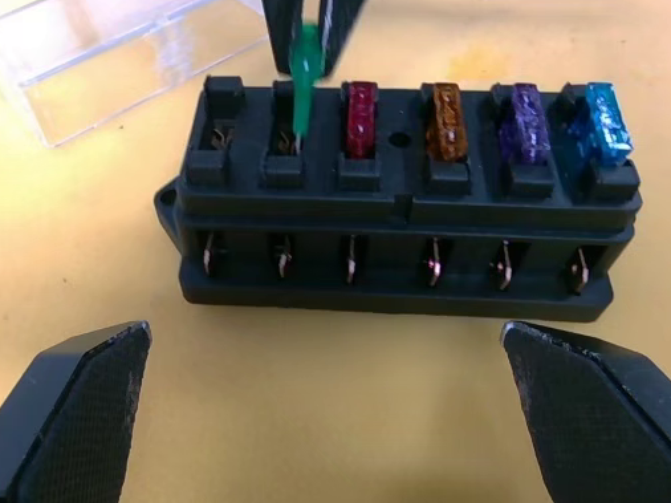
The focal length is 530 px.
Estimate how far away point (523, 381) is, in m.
0.094
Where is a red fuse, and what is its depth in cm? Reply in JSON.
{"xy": [361, 92], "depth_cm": 11.6}
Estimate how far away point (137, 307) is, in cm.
12.8
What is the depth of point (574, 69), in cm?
17.0
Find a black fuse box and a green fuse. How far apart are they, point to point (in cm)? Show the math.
Black fuse box: at (397, 231), depth: about 11.2 cm
Green fuse: at (308, 60), depth: about 11.3 cm
Difference in the image plane: about 4.2 cm
Depth difference = 11.3 - 11.2 = 0.1 cm
Straight-line distance = sqrt(difference in the image plane^2 + depth difference^2) = sqrt(4.2^2 + 0.1^2) = 4.2 cm
